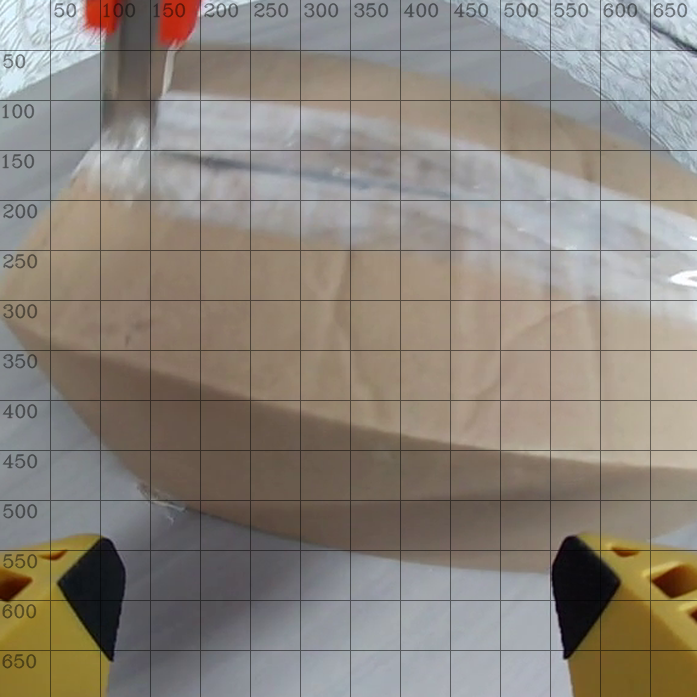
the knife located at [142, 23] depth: 4.0 inches
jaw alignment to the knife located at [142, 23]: Left 1.8 inches; up 4.1 inches
